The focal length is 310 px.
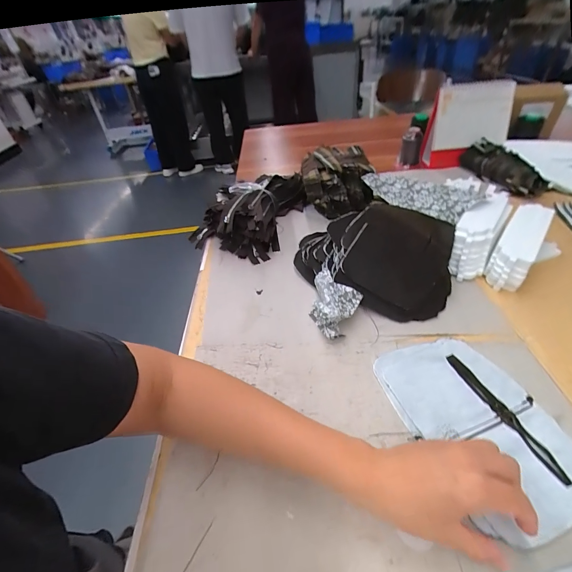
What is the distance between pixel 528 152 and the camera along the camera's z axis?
69.0 cm

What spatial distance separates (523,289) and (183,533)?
0.546 m

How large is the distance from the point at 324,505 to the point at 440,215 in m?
0.490

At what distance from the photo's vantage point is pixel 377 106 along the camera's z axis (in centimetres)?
168.7

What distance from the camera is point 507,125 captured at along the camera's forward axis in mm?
747

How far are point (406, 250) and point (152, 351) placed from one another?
369mm

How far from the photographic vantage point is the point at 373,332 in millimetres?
440

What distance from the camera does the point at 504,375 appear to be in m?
0.370

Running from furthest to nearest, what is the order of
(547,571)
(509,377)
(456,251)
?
1. (456,251)
2. (509,377)
3. (547,571)

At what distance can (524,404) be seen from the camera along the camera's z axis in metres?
0.346

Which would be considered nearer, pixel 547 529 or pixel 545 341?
pixel 547 529

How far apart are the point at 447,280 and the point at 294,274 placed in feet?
0.785

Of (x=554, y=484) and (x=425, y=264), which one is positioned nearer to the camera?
(x=554, y=484)

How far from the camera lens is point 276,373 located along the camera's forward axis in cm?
40.0

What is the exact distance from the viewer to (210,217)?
60.5 centimetres

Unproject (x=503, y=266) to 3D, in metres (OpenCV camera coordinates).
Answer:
(0.322, -0.028, 0.460)

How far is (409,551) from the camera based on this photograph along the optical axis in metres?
0.262

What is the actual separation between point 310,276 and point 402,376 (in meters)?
0.219

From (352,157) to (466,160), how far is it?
308 millimetres

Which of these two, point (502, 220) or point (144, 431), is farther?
point (502, 220)

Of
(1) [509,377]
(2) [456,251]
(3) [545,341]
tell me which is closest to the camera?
(1) [509,377]

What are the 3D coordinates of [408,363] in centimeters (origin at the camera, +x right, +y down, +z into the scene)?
(15.5, 9.8, 39.5)

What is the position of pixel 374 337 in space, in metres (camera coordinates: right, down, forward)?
(0.123, 0.072, 0.433)
